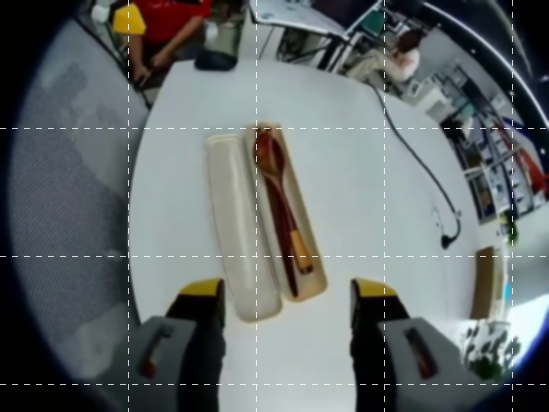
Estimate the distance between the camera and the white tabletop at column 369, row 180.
around 29.3 centimeters
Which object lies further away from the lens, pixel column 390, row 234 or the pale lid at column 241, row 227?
pixel column 390, row 234
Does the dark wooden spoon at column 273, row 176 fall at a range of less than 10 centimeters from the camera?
no
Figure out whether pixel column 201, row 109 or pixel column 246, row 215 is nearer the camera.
pixel column 246, row 215
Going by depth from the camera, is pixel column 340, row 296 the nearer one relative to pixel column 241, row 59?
yes
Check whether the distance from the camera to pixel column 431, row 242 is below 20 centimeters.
no
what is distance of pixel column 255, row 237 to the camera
around 20.6 centimeters
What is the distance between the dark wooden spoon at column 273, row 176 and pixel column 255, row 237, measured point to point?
around 7.7 centimeters
